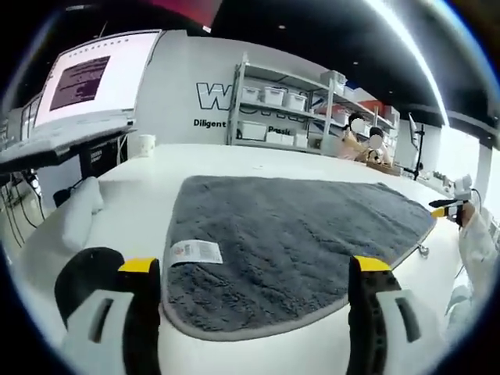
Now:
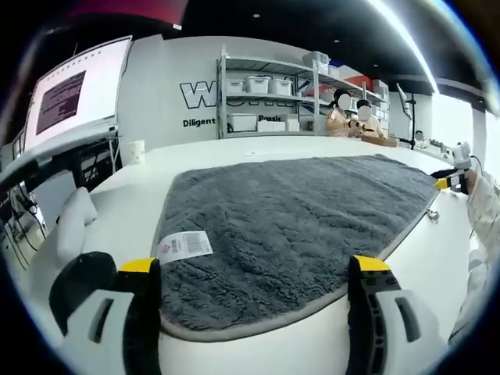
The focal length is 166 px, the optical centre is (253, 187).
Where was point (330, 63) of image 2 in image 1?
[347, 84]
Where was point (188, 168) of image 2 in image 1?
[199, 172]
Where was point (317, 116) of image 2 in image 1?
[326, 135]
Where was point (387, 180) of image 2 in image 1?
[386, 211]
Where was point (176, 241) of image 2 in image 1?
[189, 246]
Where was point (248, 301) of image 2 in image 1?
[255, 309]
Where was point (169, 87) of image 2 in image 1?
[185, 84]
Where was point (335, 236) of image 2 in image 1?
[332, 260]
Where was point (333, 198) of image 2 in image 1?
[334, 224]
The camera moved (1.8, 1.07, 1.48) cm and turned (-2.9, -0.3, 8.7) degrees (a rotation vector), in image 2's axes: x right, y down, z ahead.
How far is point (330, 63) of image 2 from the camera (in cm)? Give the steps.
Match in image 1: (347, 84)
Lens distortion: too large to triangulate
Estimated depth ≈ 286.4 cm
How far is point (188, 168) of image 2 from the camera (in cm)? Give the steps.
Match in image 1: (199, 172)
Lens distortion: small
Without the rotation = (199, 172) rotated by (2.9, 0.3, -8.7) degrees = (197, 172)
Shift in x = 197 - 188 = 9 px, too small to triangulate
Estimated depth ≈ 38.8 cm
